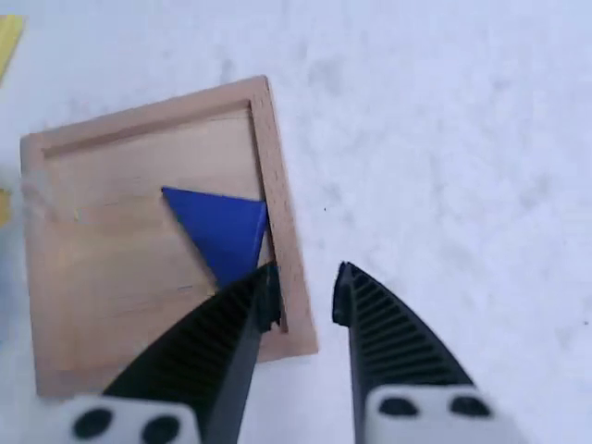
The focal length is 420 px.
Estimate the distance that separates the spot at (319, 396) and the blue triangle at pixel (217, 228). Give it in cm. A rough figure will do. Number only.
8

Camera distance of the blue triangle at pixel (217, 228)? Give it in cm. A rough figure will do. Number only.
18

Work out whether the spot at (371, 79) or the spot at (386, 353) is the more distant one.
spot at (371, 79)

Between the tray at pixel (277, 185) and the spot at (136, 368), which is further from where the shot was taken?
tray at pixel (277, 185)

In this picture, how far from the camera is the spot at (319, 396)? Give it in cm. A rough figure will do. Number only.
17

Say the depth of the spot at (485, 185). Give it in cm. A rough figure will do. Number only.
17

Report the depth value at the spot at (472, 259). Give it in cm. A rough figure will do. Number only.
17

In three-dimensional space, how far apart are the tray at pixel (277, 185) and the spot at (386, 353)? Give it in cm. A rough figure will do. Number only.
10

